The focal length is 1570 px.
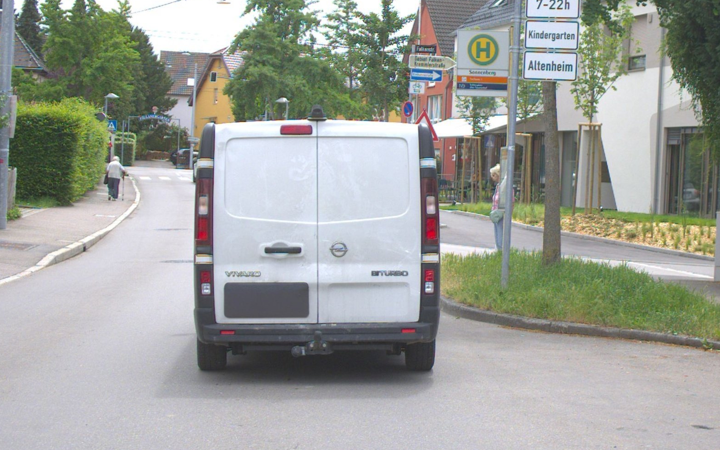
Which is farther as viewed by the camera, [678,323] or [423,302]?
[678,323]

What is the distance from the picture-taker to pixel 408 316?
11173 mm

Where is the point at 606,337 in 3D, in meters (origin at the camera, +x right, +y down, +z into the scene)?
(2.36, 1.07, 15.02)

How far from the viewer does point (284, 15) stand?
79.7 meters

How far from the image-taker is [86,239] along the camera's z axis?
101ft

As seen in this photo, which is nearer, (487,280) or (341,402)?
(341,402)

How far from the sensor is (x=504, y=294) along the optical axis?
1681cm

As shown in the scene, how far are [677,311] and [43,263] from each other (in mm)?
12528

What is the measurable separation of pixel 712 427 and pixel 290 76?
6891cm

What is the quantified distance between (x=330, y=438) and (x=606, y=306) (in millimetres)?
6757

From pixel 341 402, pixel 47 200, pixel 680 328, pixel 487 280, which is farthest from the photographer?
pixel 47 200

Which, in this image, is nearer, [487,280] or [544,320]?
[544,320]

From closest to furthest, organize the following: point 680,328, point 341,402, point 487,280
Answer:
point 341,402 → point 680,328 → point 487,280

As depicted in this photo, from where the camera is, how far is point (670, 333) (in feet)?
48.6

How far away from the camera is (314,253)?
1114 cm

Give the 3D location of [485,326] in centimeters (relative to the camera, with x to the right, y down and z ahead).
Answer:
(129, 103, 1610)

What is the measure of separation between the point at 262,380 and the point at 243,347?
946mm

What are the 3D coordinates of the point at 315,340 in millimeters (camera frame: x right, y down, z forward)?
(-315, 807, 11062)

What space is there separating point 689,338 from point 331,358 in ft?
15.8

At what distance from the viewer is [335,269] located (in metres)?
11.1

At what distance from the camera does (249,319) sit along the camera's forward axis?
1106 centimetres

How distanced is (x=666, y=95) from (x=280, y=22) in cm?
3524

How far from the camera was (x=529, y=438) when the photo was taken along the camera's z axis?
368 inches
